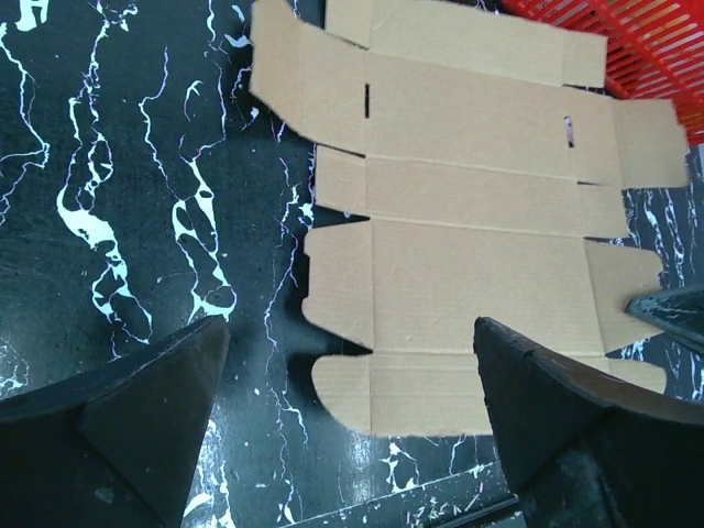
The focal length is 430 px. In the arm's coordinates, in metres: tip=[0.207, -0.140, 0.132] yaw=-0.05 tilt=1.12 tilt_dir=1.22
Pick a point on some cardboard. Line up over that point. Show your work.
Cardboard: at (433, 103)
Going straight down, the gripper lands at: (241, 329)
Gap right in the picture ≈ 0.132 m
Gap up in the picture ≈ 0.174 m
Picture right, in the arm's axes = (cos(yaw), sin(yaw)) = (cos(-0.05), sin(-0.05)) = (0.999, -0.050)
Picture up, in the arm's axes = (-sin(yaw), cos(yaw)) = (0.050, 0.999)
Move = gap right · picture right + gap up · picture up = 0.132 · (0.999, -0.050) + 0.174 · (0.050, 0.999) = (0.141, 0.167) m
Goal = tip + move = (0.207, -0.140) + (0.141, 0.167) = (0.348, 0.027) m
Length of the move = √(0.141² + 0.167²) = 0.219 m
Lined up before the move (within 0.02 m)? 0.219 ≥ 0.02, so no
